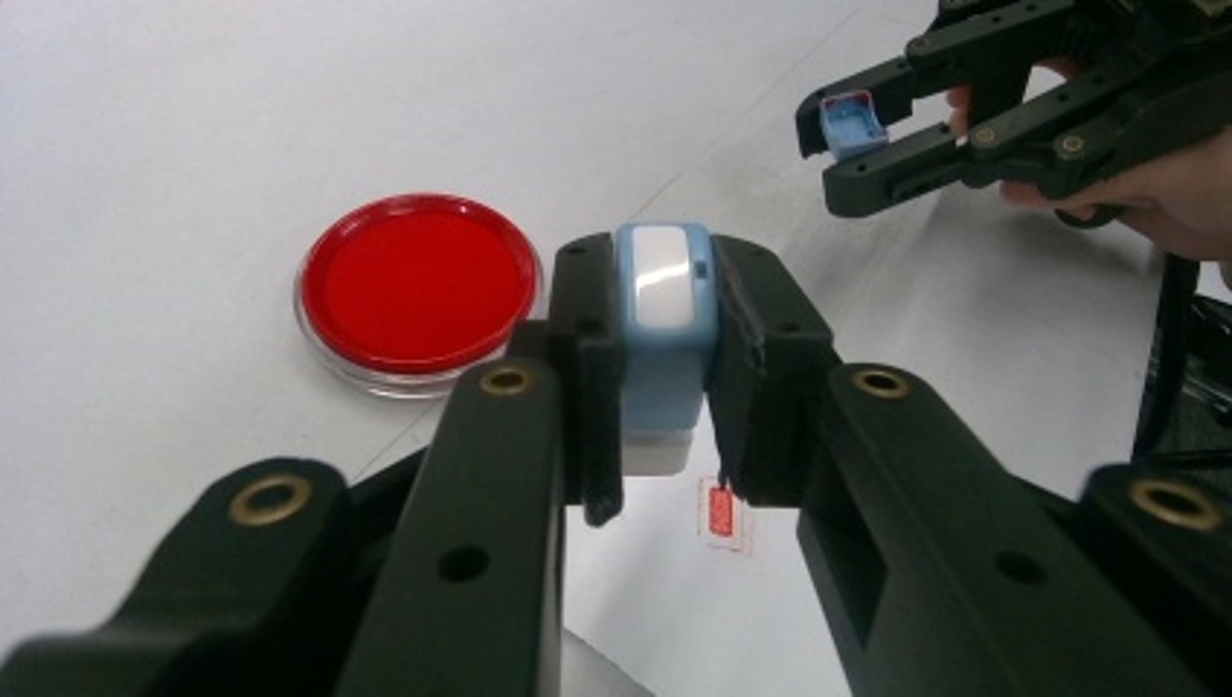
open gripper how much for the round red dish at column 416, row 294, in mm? Probably around 75 mm.
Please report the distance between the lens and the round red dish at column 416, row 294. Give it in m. Close to 0.204 m.
